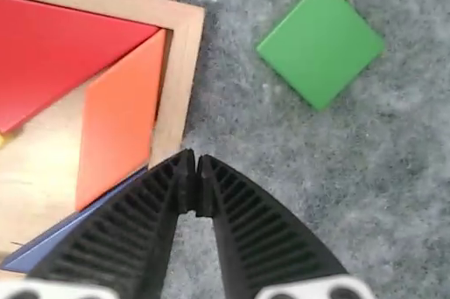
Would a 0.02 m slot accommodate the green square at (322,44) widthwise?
No
